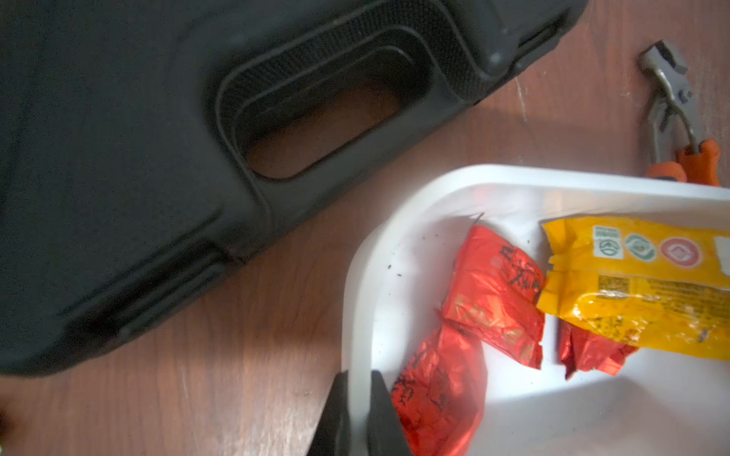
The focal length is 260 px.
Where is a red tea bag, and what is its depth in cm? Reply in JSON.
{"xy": [498, 281], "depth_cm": 13.6}
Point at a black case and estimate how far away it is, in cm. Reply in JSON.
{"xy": [143, 91], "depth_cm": 6.4}
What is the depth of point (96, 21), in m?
0.062
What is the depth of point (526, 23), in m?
0.095
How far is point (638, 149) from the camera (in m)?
0.208
